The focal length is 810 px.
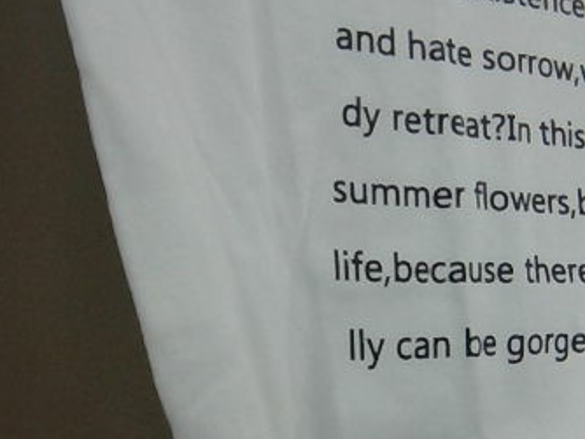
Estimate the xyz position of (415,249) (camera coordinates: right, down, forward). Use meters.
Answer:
(0.037, 0.009, 0.244)

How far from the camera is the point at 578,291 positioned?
10.69 inches

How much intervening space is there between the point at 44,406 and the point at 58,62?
0.280ft

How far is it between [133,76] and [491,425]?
14.9 cm

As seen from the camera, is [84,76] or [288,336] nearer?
[84,76]

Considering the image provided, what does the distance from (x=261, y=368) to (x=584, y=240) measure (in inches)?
5.44

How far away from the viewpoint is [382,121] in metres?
0.244

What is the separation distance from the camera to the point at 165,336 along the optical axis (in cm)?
17.1

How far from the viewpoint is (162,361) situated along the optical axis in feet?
0.555

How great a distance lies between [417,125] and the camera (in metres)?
0.250

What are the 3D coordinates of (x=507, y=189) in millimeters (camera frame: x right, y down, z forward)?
(68, -9, 263)

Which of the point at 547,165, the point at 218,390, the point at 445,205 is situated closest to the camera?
the point at 218,390

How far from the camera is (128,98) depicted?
0.185 m

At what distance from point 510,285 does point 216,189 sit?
0.105 meters

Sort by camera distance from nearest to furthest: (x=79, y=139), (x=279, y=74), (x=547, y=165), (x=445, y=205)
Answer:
(x=79, y=139) < (x=279, y=74) < (x=445, y=205) < (x=547, y=165)

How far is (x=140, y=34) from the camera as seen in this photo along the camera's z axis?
0.198 metres

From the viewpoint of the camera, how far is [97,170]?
205mm

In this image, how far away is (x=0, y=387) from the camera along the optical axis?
0.187 metres

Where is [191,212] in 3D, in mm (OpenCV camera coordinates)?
(-23, -2, 183)

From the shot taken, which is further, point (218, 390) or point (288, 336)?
point (288, 336)

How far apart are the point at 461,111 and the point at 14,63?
0.134 m
